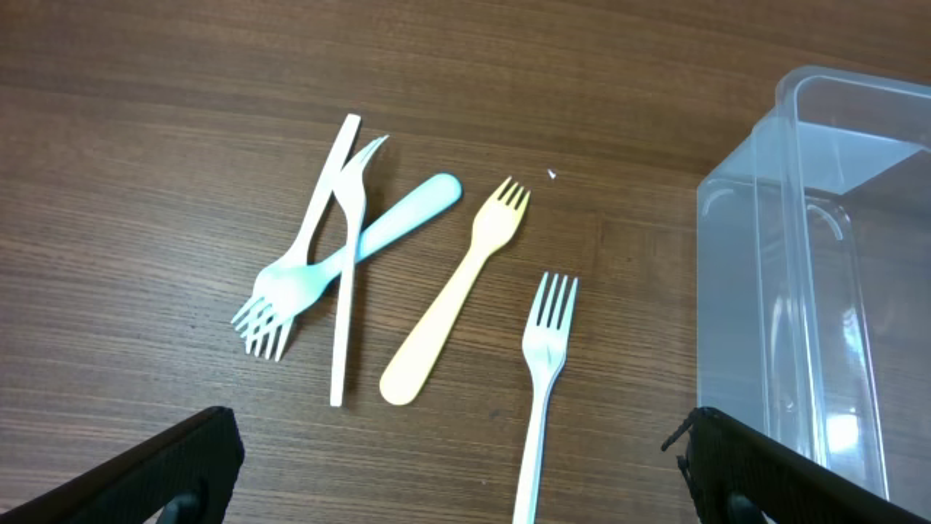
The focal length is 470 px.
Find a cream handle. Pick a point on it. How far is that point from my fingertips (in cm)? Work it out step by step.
Where the fingertips would meet: pixel (462, 430), depth ≈ 9.5 cm
Cream handle: pixel (409, 368), depth ≈ 26.5 cm
Forward = object depth - fingertip depth = 26.5 - 9.5 = 17.0 cm
Right of the fingertips ≈ -3.1 cm
Down from the fingertips ≈ 2.5 cm
Distance = √(forward² + right² + down²) = √(17.0² + (-3.1)² + 2.5²) = 17.5 cm
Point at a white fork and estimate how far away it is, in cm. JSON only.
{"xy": [547, 329], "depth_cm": 28.2}
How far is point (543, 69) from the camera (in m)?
0.350
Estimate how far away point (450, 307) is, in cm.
28.1
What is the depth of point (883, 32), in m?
0.394
